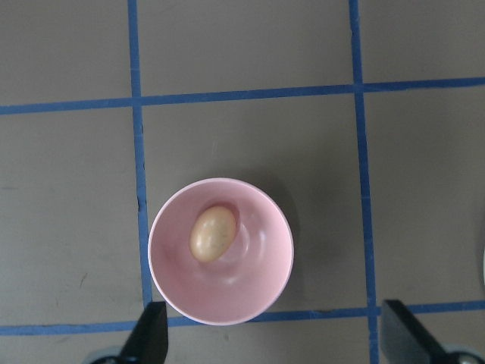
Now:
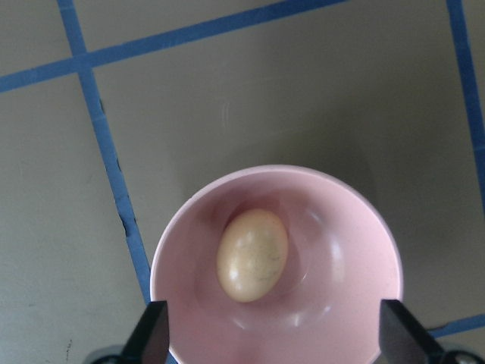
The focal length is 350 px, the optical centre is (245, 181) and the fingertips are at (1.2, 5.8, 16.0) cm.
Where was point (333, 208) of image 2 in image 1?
[266, 215]
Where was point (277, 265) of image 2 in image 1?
[225, 240]
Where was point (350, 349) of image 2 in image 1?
[256, 300]
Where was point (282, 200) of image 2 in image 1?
[238, 205]
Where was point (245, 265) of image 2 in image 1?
[207, 237]
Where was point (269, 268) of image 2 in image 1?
[220, 241]
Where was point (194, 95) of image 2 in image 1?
[198, 133]
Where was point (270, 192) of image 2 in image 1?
[232, 198]
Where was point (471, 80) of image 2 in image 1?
[364, 155]
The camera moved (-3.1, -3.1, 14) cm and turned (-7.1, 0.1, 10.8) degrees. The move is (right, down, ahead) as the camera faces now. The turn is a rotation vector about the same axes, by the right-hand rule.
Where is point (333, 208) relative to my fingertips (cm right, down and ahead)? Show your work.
Same point in image 1: (266, 215)
Lens distortion: small
Corrected for the turn = (266, 215) rotated by (7.1, -0.1, -10.8) degrees = (267, 167)
Shift in x = 267 − 333 = -66 px
Pixels from centre = 267 − 245 = 22 px
Depth = (focal length × move right − pixels from centre × move ahead) / shift = (350 × (-3.1) − 22 × 14) / (-66) = (-1085 − 308) / (-66) = -1393 / (-66) = 21.1 cm
Right of the camera = (x − centre x) × depth / focal length = (333 − 245) × 21.1 / 350 = 5.3 cm
Down from the camera = (y − centre y) × depth / focal length = (208 − 181) × 21.1 / 350 = 1.6 cm
Offset = (right, down, depth) − fingertips = (5.3, 1.6, 21.1) − (1.2, 5.8, 16.0) = (4.1, -4.2, 5.1) cm
Is that point where the fingertips would close? no
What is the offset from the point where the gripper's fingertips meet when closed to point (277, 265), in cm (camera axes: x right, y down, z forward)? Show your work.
Same point in image 1: (225, 240)
Lens distortion: small
Corrected for the turn = (225, 240) rotated by (7.1, -0.1, -10.8) degrees = (232, 199)
Shift in y = 199 − 265 = -66 px
Pixels from centre = 199 − 181 = 18 px
Depth = (focal length × move down − pixels from centre × move ahead) / shift = (350 × (-3.1) − 18 × 14) / (-66) = (-1085 − 252) / (-66) = -1337 / (-66) = 20.3 cm
Right of the camera = (x − centre x) × depth / focal length = (277 − 245) × 20.3 / 350 = 1.9 cm
Down from the camera = (y − centre y) × depth / focal length = (265 − 181) × 20.3 / 350 = 4.9 cm
Offset = (right, down, depth) − fingertips = (1.9, 4.9, 20.3) − (1.2, 5.8, 16.0) = (0.7, -0.9, 4.3) cm
Is that point where the fingertips would close? no
